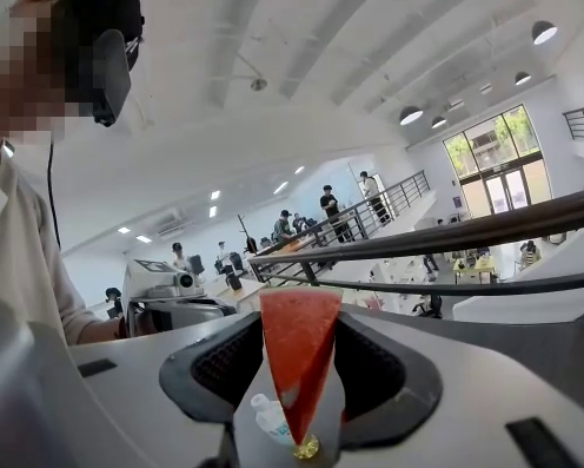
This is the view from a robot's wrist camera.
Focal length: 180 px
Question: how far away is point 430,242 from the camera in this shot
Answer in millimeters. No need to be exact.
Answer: Estimated at 419 mm.

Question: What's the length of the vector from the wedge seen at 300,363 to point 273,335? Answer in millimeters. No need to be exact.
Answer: 19 mm

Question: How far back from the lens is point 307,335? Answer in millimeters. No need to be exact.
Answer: 81 mm from the camera.

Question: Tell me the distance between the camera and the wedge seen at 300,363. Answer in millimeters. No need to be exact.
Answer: I'd say 76 mm.

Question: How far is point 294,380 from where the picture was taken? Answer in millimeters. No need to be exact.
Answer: I'd estimate 73 mm.

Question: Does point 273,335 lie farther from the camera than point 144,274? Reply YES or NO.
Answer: NO

